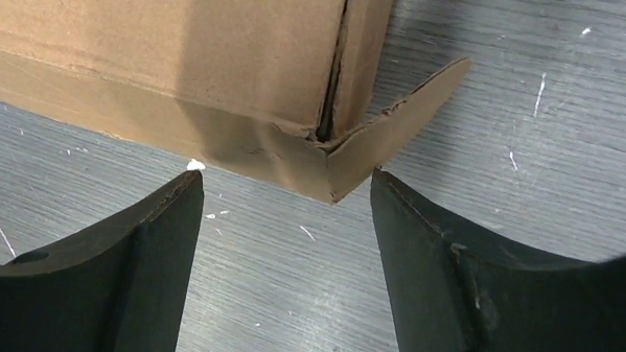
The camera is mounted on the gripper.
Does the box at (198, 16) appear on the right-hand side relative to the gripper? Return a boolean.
false
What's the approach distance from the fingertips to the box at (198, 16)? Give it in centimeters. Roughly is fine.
Close to 1 cm.
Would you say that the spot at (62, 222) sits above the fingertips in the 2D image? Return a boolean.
False.
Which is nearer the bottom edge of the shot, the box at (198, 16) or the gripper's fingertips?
The gripper's fingertips are nearer the bottom of the shot than the box at (198, 16).
